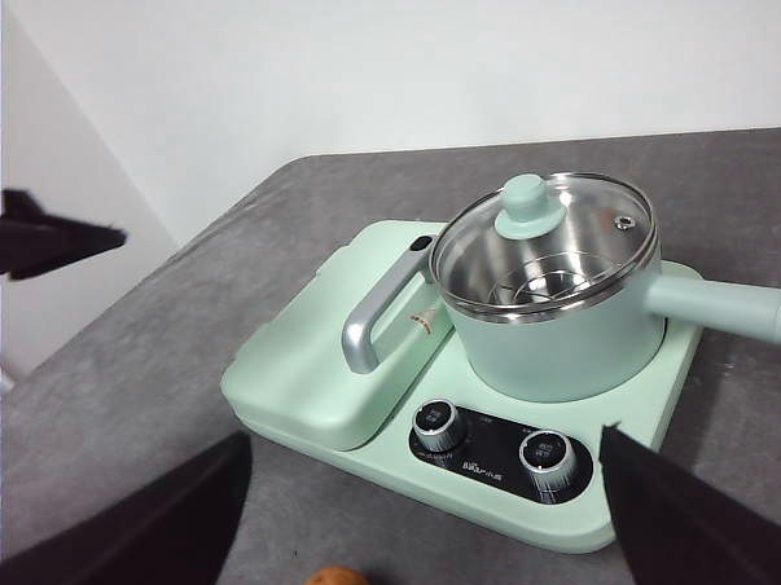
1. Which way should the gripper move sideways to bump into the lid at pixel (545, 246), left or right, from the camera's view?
Right
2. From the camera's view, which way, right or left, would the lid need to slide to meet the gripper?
Left
